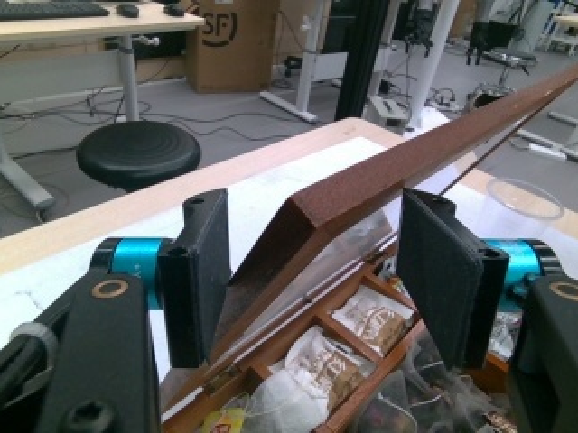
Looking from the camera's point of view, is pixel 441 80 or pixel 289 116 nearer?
pixel 289 116

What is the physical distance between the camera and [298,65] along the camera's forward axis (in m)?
3.095

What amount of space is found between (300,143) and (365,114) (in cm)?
176.4

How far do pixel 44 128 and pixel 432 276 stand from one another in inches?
92.34

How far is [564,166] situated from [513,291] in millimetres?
2656

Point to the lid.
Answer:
(401,170)

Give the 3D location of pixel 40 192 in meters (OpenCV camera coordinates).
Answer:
(-0.938, -0.092, 1.450)

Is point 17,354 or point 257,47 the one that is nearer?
point 17,354

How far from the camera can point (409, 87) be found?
299.7cm

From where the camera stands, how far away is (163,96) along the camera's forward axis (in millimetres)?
2486

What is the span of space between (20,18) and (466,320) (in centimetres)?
148.4

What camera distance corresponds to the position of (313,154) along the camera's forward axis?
61.0 centimetres

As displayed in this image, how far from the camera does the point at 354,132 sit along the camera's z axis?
724 mm

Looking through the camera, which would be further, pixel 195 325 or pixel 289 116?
pixel 289 116

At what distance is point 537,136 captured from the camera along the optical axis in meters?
2.569

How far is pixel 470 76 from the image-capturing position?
330.6 cm

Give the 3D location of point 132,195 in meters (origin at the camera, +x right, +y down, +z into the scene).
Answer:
(-0.194, -0.026, 0.481)

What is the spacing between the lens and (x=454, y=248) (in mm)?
80
